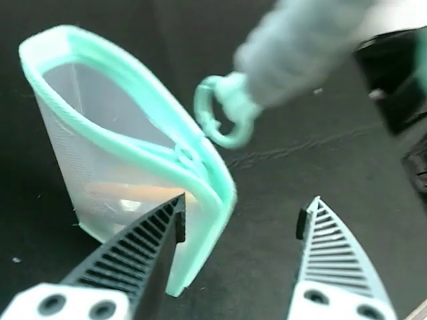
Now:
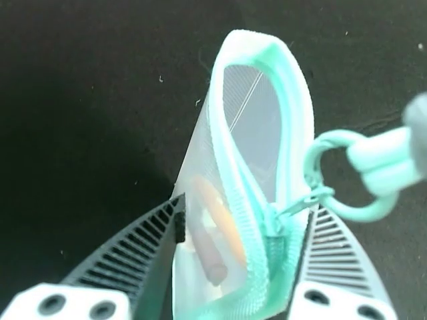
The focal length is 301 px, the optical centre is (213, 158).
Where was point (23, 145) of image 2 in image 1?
out of view
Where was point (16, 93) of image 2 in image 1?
out of view
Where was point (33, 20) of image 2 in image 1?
out of view
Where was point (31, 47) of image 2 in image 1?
out of view
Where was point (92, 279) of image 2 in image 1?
on the gripper
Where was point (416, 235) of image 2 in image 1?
hidden
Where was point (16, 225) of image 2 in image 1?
out of view
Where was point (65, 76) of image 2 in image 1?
out of view
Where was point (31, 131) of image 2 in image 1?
out of view
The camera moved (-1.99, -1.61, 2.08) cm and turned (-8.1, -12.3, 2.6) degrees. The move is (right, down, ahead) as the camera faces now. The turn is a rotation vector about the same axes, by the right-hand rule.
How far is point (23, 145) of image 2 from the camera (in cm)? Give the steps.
In image 1: out of view, so can't triangulate
Estimated depth ≈ 32.3 cm
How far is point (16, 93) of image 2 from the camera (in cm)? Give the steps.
In image 1: out of view, so can't triangulate
Estimated depth ≈ 33.8 cm
